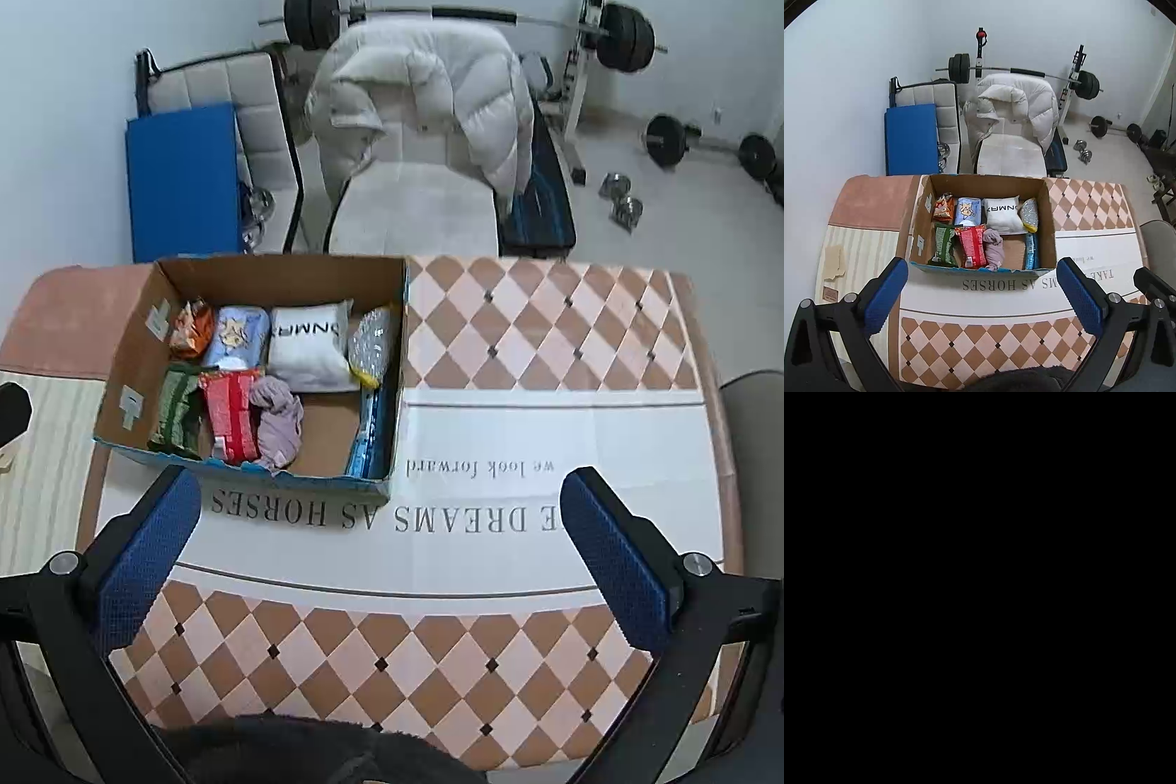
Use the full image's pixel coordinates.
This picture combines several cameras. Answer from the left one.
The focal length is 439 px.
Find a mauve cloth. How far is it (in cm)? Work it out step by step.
Position in the image: (280, 420)
Edges: (257, 424), (301, 421)
Size in the image = sqrt((301 - 257)^2 + (424 - 421)^2) = 44 px
True size ≈ 4.8 cm
Depth = focal length * true size / size in the image = 439 * 4.8 / 44 = 47.9 cm
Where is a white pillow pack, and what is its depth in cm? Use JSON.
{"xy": [309, 343], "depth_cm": 49.4}
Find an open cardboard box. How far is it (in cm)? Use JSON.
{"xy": [127, 360], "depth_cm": 47.4}
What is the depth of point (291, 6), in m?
1.260
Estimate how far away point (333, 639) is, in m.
0.390
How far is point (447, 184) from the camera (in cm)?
112.3
